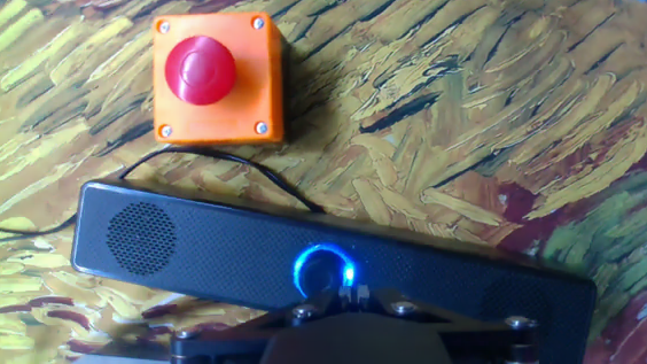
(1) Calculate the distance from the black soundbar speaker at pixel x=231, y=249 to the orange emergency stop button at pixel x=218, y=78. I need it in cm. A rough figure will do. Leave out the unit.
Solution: 10
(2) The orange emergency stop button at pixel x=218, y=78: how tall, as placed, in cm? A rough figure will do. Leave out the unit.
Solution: 9
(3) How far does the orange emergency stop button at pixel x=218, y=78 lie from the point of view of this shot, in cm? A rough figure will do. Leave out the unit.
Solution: 29
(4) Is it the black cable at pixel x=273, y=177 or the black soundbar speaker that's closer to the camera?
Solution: black soundbar speaker
